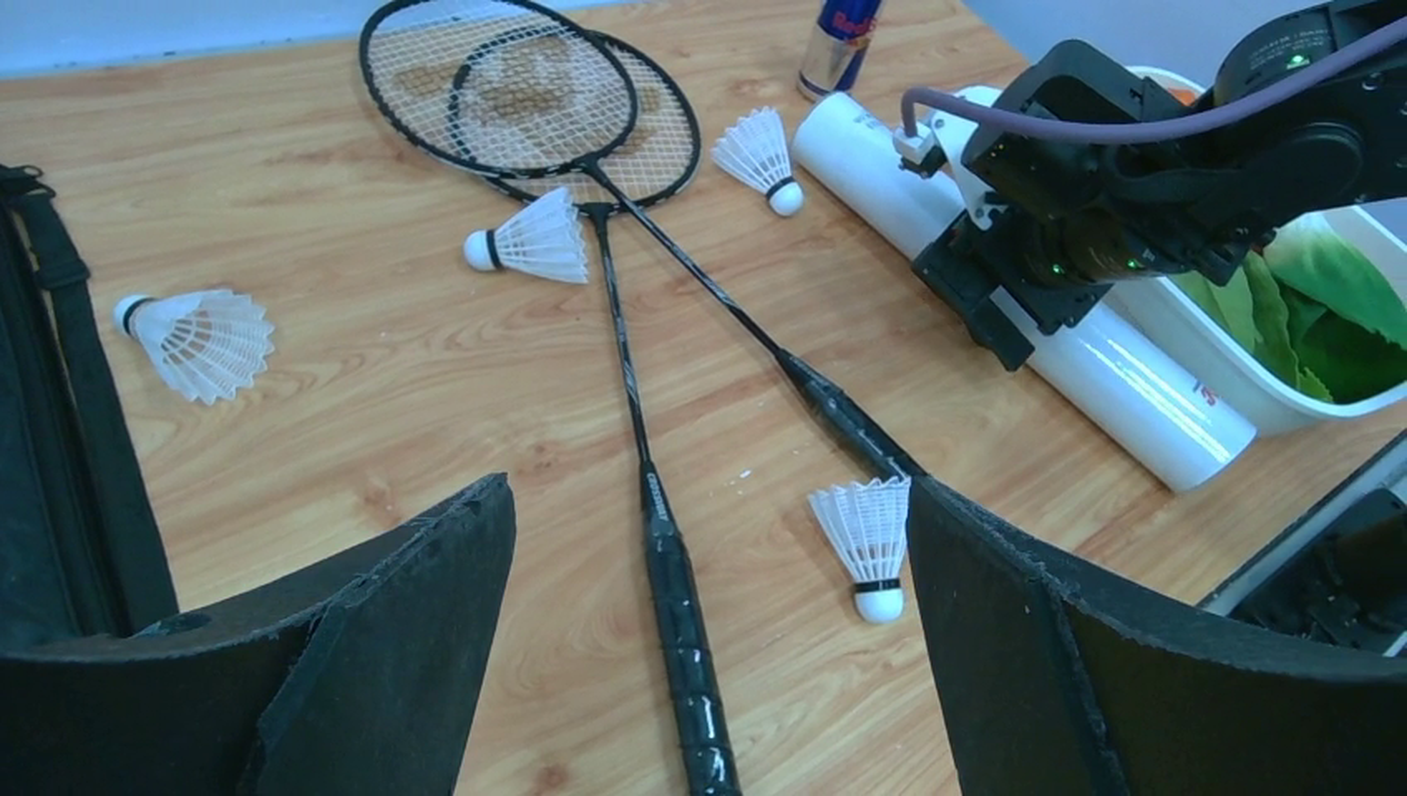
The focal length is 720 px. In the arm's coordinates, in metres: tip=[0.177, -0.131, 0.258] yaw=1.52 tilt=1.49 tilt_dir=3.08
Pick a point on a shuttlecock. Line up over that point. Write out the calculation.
Shuttlecock: at (861, 509)
Spot straight below the gripper: (621, 722)
Error right in the image ≈ 0.120 m
Error up in the image ≈ 0.105 m
Image right, in the arm's axes = (cos(yaw), sin(yaw)) = (cos(1.52), sin(1.52)) = (0.051, 0.999)
Image up, in the arm's axes = (-sin(yaw), cos(yaw)) = (-0.999, 0.051)
Move = error right * image right + error up * image up = 0.120 * (0.051, 0.999) + 0.105 * (-0.999, 0.051) = (-0.099, 0.125) m
Target = tip + move = (0.177, -0.131) + (-0.099, 0.125) = (0.078, -0.006) m
Length of the move = sqrt((-0.099)^2 + 0.125^2) = 0.159 m
Lined up before moving (within 0.02 m)? 0.159 >= 0.02, so no
